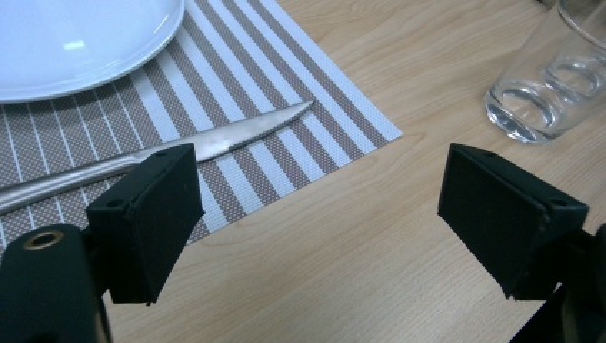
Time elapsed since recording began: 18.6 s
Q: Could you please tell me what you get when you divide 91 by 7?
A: It is 13
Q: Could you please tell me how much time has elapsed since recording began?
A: 18.6 seconds
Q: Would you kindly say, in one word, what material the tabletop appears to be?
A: Wood
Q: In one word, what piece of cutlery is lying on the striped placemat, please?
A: Knife
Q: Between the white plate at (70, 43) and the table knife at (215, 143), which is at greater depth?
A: white plate
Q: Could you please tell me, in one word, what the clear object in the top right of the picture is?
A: Glass
